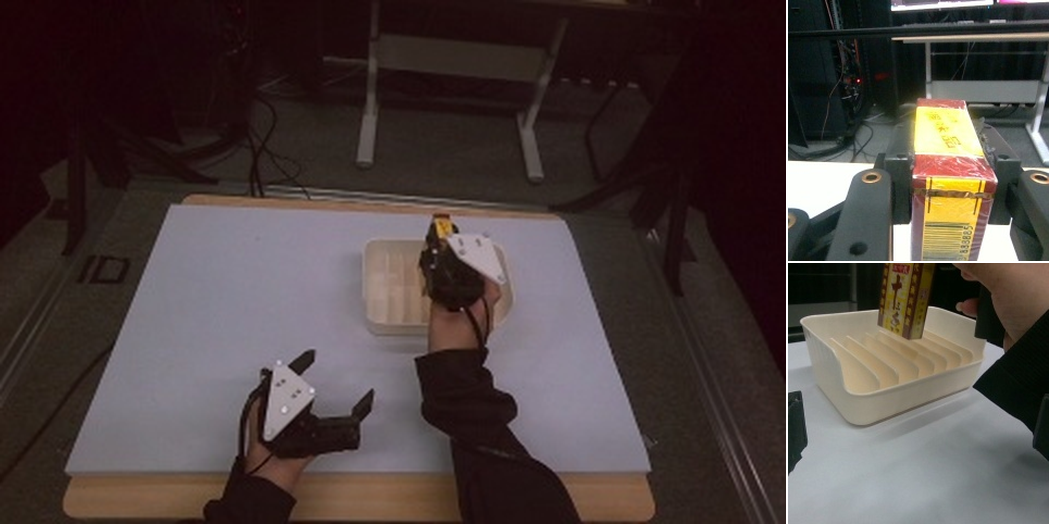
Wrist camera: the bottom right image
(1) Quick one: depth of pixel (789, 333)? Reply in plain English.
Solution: Pixel (789, 333) is at a depth of 200.1 centimeters.
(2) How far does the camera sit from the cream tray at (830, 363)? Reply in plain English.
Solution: The distance from the camera to the cream tray at (830, 363) is 23.5 centimeters.
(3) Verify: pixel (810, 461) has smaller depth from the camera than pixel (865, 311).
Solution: Yep
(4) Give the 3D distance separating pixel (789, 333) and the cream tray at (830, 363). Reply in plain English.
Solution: Going straight from pixel (789, 333) to the cream tray at (830, 363) covers 212.0 centimeters.
